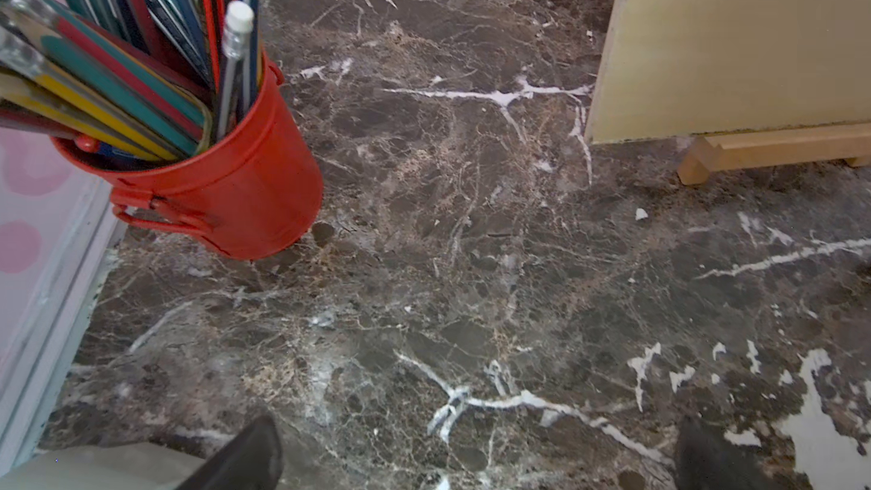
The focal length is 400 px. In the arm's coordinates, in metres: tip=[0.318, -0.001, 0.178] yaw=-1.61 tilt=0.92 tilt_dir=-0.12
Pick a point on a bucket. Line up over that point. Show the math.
Bucket: pixel (236, 185)
Where the gripper would land: (447, 420)
Error right in the image ≈ -0.114 m
Error up in the image ≈ 0.102 m
Image right, in the arm's axes = (cos(yaw), sin(yaw)) = (cos(-1.61), sin(-1.61)) = (-0.039, -0.999)
Image up, in the arm's axes = (-sin(yaw), cos(yaw)) = (0.999, -0.039)
Move = error right × image right + error up × image up = -0.114 × (-0.039, -0.999) + 0.102 × (0.999, -0.039) = (0.106, 0.110) m
Goal = tip + move = (0.318, -0.001) + (0.106, 0.110) = (0.424, 0.109) m
Distance to move = √(0.106² + 0.110²) = 0.153 m
Lined up before the move (within 0.02 m)? 0.153 ≥ 0.02, so no
